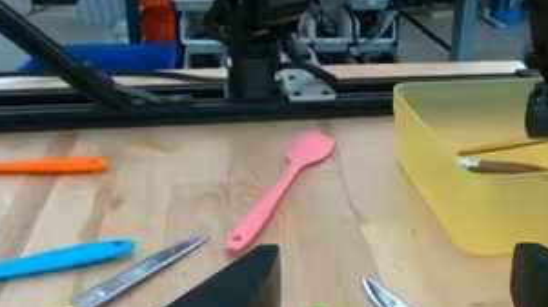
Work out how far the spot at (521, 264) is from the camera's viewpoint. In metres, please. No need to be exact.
0.10 metres.
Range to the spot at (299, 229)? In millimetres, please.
428 millimetres.
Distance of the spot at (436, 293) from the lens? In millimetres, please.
358 millimetres.
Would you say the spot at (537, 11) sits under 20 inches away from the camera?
Yes.
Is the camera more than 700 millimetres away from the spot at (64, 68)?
No.
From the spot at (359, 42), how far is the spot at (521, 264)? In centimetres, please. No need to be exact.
218 centimetres.
